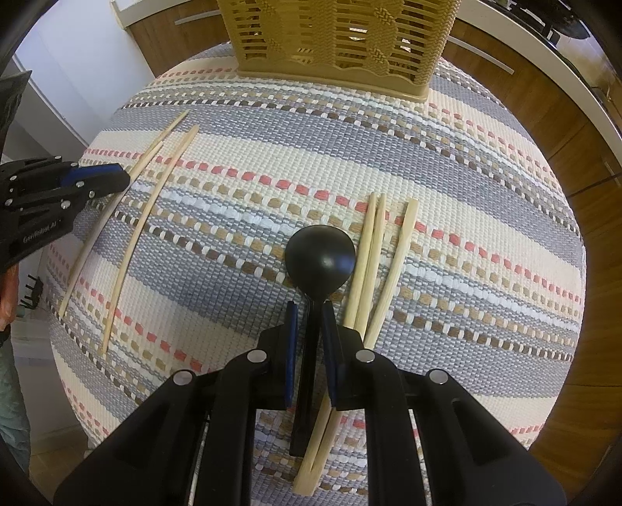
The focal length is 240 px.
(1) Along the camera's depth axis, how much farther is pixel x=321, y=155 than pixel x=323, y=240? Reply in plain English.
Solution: by 2.4 centimetres
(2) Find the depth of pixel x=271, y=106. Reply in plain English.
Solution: That's 16.6 centimetres.
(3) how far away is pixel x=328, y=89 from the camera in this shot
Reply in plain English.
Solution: Roughly 17.1 centimetres from the viewpoint.
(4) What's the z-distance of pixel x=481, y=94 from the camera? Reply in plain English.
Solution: Its depth is about 17.0 centimetres.
